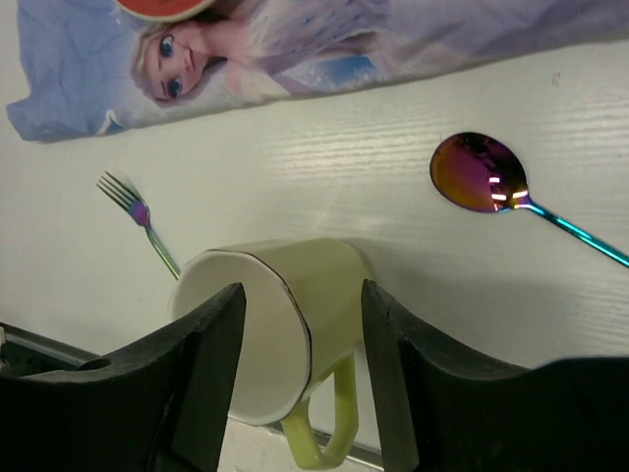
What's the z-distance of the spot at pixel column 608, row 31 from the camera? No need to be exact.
about 18 centimetres
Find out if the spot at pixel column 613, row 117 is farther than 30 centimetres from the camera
no
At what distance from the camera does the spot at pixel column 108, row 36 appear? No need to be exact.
about 35 centimetres
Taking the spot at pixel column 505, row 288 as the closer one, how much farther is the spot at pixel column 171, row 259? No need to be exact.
about 14 centimetres
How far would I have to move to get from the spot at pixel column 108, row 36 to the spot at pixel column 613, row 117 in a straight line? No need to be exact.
about 39 centimetres
